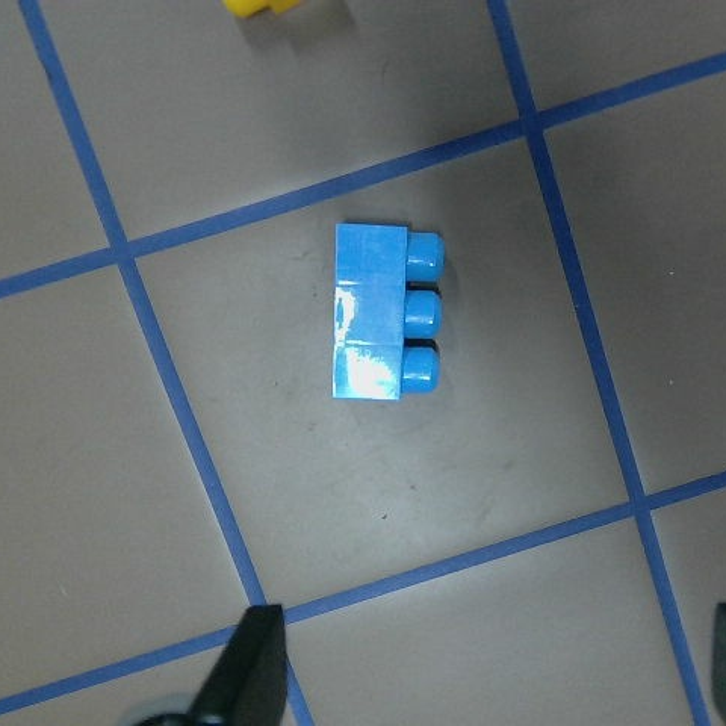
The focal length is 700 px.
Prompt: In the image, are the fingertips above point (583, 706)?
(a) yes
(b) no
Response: a

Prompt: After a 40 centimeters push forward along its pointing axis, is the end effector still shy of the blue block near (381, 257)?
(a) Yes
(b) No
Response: b

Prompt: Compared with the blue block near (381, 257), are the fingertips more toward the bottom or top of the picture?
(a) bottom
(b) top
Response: a

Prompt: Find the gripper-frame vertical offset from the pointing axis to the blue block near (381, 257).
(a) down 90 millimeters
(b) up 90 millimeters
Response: b

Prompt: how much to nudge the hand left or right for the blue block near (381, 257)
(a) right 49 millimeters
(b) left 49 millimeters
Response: b

